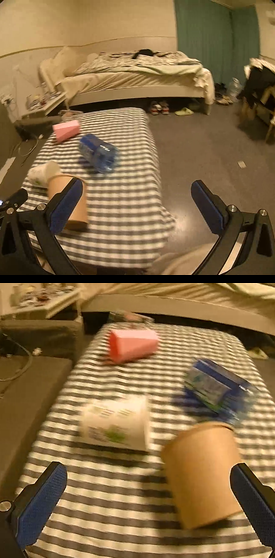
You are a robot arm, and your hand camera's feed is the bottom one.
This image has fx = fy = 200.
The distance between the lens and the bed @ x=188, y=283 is 111.0 cm.
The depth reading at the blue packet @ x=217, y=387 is 26.2 cm.
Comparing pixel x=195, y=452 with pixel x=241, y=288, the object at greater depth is pixel x=241, y=288.
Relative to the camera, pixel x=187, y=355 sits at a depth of 42.1 cm.
